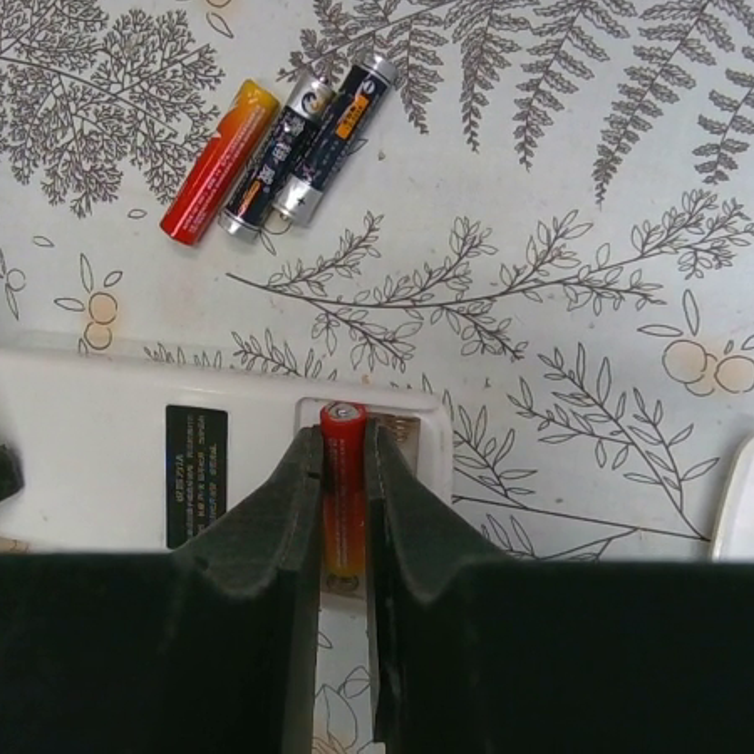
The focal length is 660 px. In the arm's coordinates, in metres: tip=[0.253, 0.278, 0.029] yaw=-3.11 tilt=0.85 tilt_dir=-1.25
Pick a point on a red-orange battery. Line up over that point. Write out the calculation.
Red-orange battery: pixel (253, 109)
Where the gripper would land: (346, 443)
Error right in the picture ≈ -0.026 m
Error up in the picture ≈ 0.078 m
Picture right, in the arm's axes = (cos(yaw), sin(yaw)) = (cos(-3.11), sin(-3.11)) = (-1.000, -0.032)
Picture up, in the arm's axes = (-sin(yaw), cos(yaw)) = (0.032, -1.000)
Move = error right · picture right + error up · picture up = -0.026 · (-1.000, -0.032) + 0.078 · (0.032, -1.000) = (0.028, -0.077) m
Target = tip + move = (0.253, 0.278) + (0.028, -0.077) = (0.281, 0.201) m
Length of the move = √(0.028² + (-0.077)²) = 0.082 m
Lined up already (within 0.02 m)? 0.082 ≥ 0.02, so no
